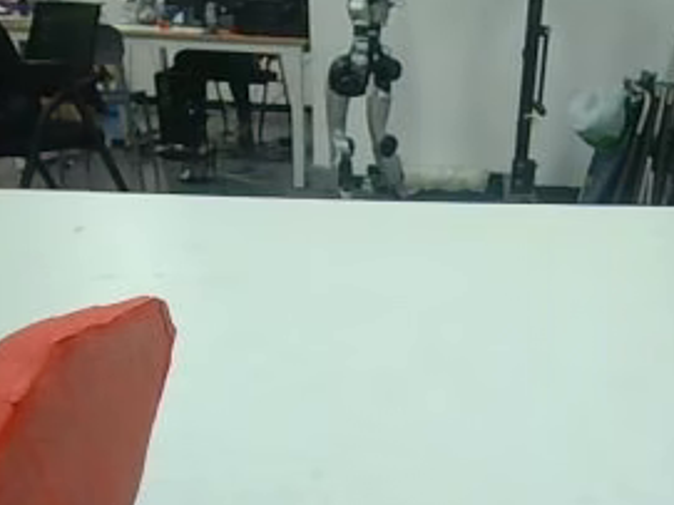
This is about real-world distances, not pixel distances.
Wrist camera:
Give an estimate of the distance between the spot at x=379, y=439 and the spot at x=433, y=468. Approximately 1.2 inches.
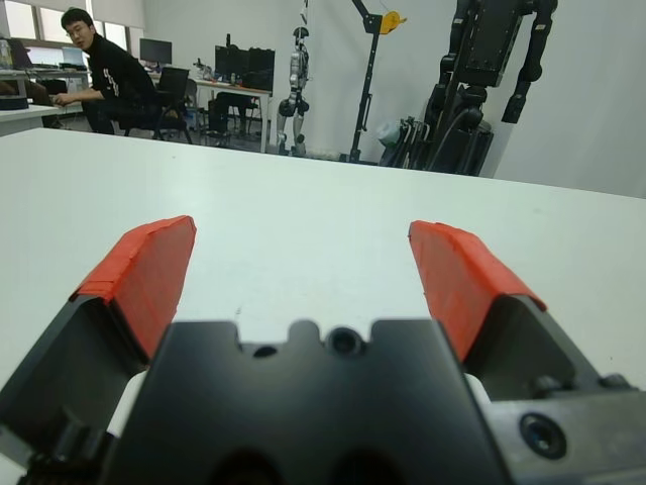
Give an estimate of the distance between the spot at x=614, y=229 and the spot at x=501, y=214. Approximately 7.6 inches.
